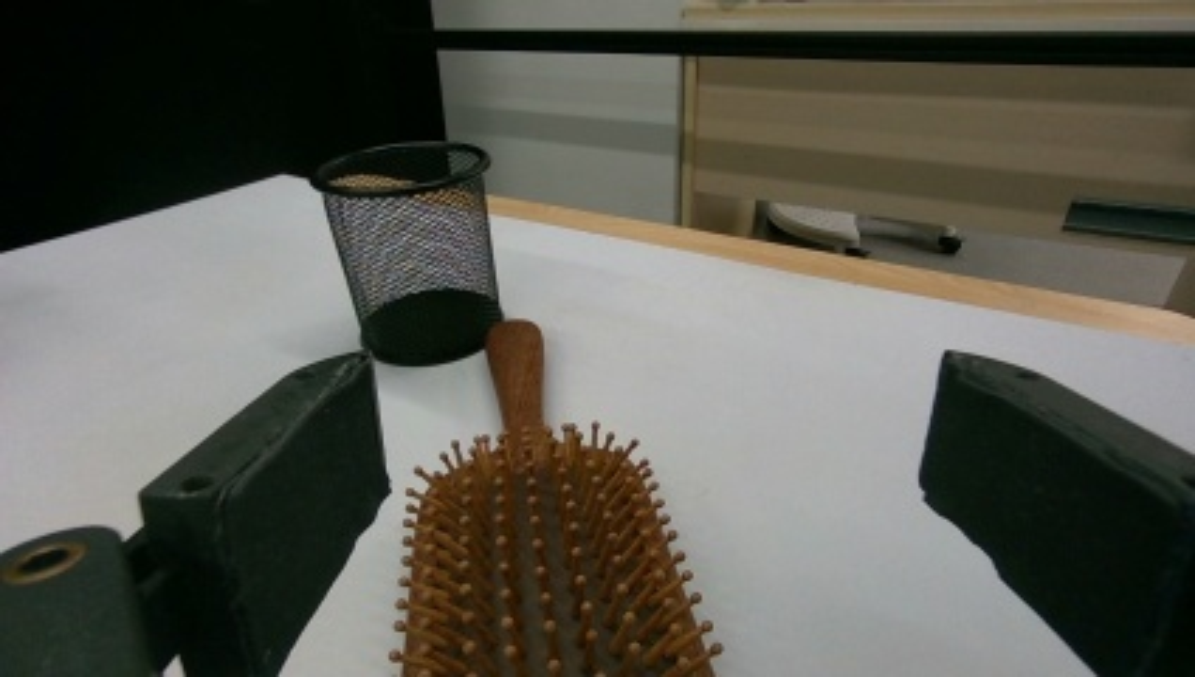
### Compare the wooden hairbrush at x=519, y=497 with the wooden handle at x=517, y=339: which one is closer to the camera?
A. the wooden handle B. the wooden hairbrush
B. the wooden hairbrush

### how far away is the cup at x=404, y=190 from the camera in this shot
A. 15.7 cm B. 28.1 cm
B. 28.1 cm

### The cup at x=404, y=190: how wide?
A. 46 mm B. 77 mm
B. 77 mm

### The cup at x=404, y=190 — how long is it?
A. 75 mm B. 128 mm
B. 128 mm

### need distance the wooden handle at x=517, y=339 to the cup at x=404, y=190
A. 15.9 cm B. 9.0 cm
B. 9.0 cm

